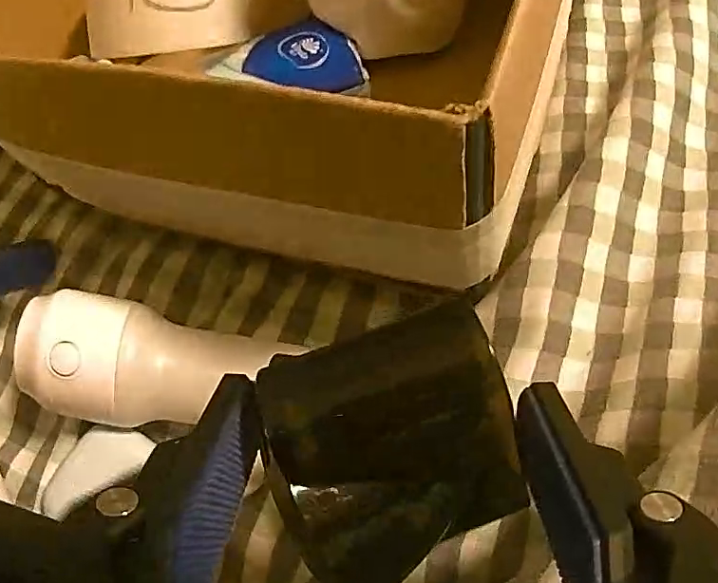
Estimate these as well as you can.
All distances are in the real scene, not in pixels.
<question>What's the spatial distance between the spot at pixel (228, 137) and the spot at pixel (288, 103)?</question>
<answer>Around 2.7 cm</answer>
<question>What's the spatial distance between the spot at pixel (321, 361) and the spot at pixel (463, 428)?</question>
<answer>Around 3.2 cm</answer>
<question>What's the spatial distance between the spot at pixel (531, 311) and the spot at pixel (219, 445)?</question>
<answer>Around 11.8 cm</answer>
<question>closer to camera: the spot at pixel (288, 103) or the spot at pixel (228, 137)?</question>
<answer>The spot at pixel (288, 103)</answer>
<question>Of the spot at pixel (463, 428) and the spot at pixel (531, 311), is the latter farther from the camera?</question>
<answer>Yes</answer>
